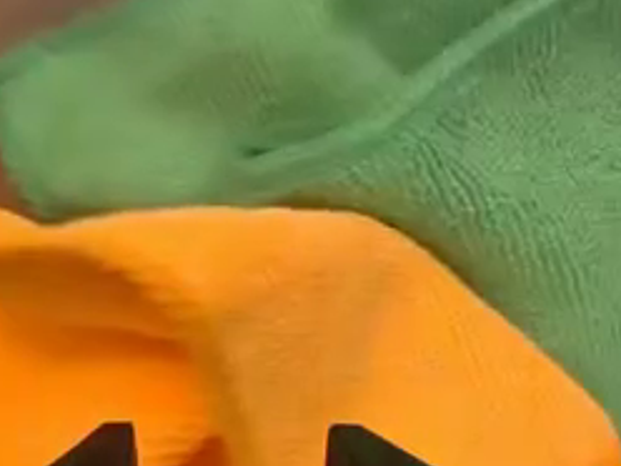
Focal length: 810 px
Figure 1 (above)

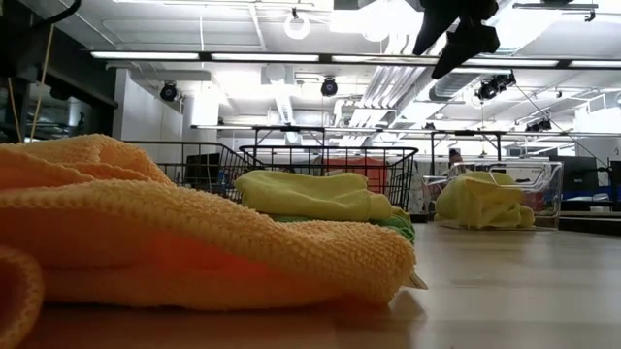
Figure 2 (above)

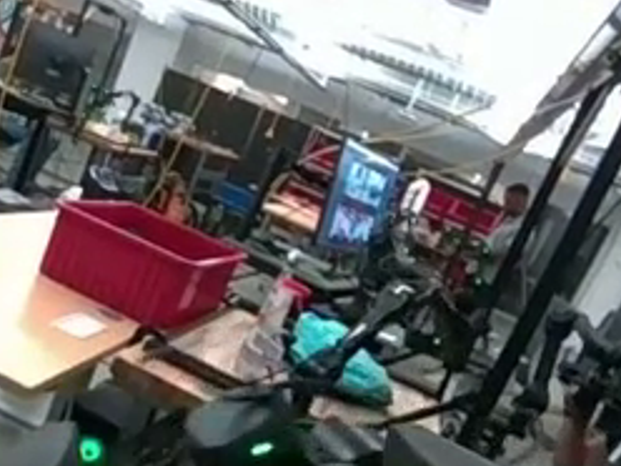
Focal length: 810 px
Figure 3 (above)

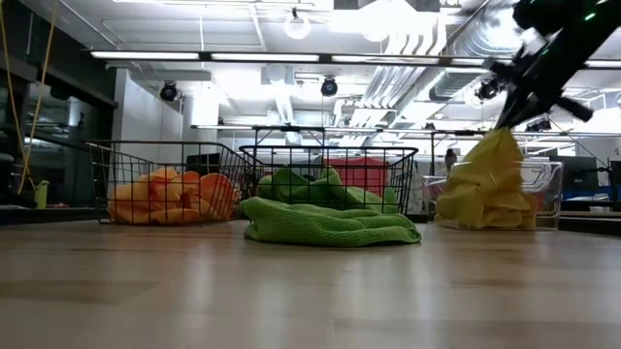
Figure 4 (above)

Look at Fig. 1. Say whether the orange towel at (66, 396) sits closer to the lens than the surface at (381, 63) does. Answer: yes
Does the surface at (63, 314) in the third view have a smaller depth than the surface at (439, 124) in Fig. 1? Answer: no
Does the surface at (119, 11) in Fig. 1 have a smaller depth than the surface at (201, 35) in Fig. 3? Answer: yes
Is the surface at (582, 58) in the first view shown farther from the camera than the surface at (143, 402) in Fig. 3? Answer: no
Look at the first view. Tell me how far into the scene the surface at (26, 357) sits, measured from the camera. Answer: around 14.8 centimetres
